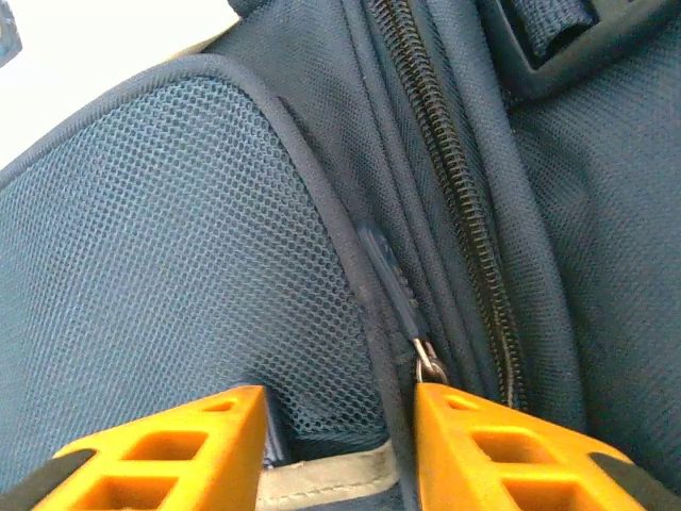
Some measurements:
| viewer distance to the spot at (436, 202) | 0.092 m |
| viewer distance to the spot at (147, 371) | 0.104 m |
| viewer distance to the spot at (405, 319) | 0.087 m |
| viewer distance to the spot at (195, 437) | 0.072 m |
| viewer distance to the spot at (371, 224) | 0.090 m |
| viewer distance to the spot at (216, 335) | 0.095 m |
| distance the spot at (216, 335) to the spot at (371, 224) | 0.043 m |
